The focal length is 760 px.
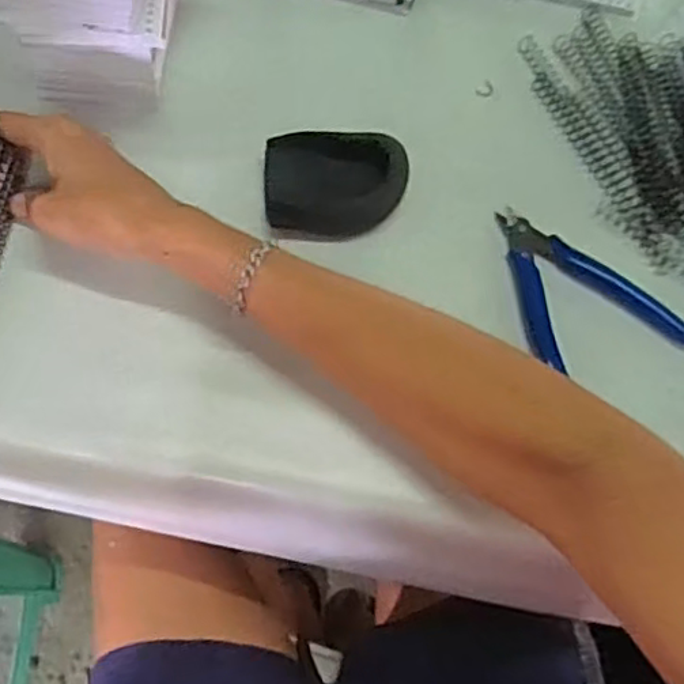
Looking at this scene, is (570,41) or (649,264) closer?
(649,264)

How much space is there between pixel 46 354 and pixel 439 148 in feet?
0.923

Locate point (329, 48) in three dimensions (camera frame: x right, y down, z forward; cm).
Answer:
(-0.9, -20.9, 52.7)

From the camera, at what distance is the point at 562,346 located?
442 millimetres

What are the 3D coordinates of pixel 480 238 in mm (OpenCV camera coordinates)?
(83, -64, 476)

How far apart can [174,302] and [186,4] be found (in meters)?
0.241

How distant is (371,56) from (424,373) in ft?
0.908

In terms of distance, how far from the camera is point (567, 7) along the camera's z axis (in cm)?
54.8

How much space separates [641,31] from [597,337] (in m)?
0.249

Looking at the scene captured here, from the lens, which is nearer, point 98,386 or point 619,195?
point 98,386

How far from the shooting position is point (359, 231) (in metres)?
0.460

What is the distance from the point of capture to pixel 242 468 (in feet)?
1.358

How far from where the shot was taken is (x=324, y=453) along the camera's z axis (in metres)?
0.405

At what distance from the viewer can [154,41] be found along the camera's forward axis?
40.3 cm

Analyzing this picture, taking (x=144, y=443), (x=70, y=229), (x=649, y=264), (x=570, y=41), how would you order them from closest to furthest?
1. (x=70, y=229)
2. (x=144, y=443)
3. (x=649, y=264)
4. (x=570, y=41)

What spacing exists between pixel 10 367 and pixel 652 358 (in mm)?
361

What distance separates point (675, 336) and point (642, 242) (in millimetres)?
62

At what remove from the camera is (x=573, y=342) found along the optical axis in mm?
445

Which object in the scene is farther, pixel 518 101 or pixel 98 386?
pixel 518 101

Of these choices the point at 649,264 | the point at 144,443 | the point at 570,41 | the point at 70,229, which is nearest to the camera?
the point at 70,229

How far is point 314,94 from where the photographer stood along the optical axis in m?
0.518

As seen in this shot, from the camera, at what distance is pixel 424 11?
0.537 metres

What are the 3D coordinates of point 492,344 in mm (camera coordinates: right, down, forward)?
(65, 0, 349)
